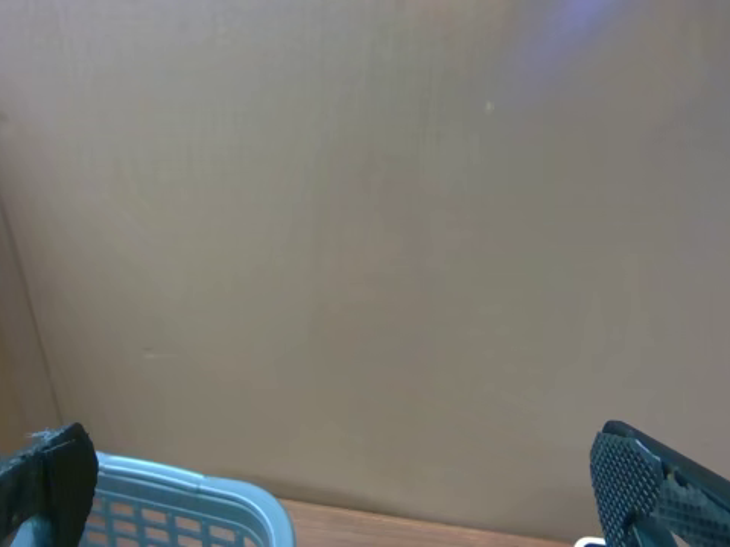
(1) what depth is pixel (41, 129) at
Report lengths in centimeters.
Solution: 57.5cm
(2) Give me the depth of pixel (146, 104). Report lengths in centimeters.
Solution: 54.1cm
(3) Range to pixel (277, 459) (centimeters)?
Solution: 74.0cm
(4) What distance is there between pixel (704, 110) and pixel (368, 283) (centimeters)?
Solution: 37.1cm
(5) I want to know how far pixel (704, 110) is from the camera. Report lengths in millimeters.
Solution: 457mm
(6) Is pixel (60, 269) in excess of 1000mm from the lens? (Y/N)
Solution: N
